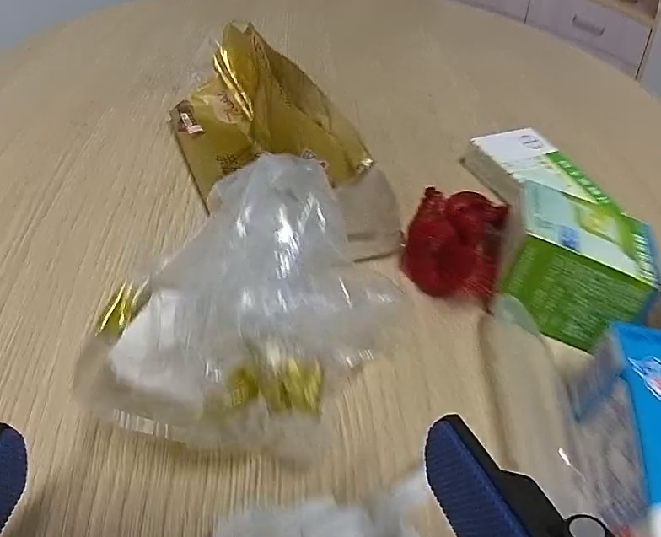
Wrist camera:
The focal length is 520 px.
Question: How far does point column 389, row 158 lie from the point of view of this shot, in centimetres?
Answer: I'd say 32.0 centimetres.

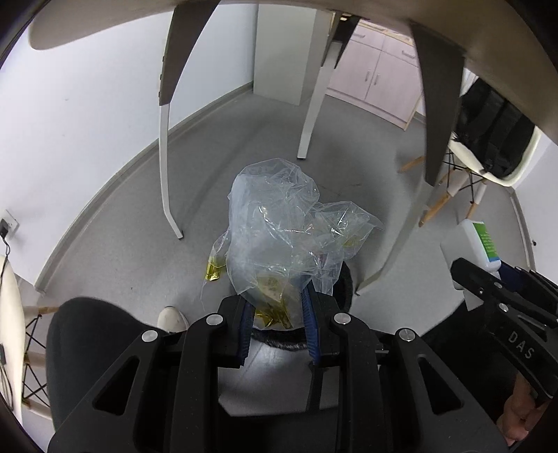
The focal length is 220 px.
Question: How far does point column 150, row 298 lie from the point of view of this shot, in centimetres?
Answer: I'd say 60.8 centimetres.

